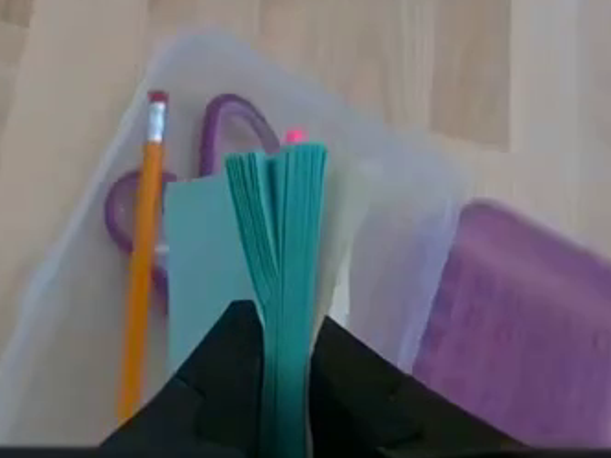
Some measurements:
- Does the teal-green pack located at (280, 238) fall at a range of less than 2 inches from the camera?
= Nope
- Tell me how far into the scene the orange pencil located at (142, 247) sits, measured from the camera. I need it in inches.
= 9
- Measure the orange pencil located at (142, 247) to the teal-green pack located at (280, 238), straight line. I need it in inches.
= 6
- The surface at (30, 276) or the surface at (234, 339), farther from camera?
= surface at (30, 276)
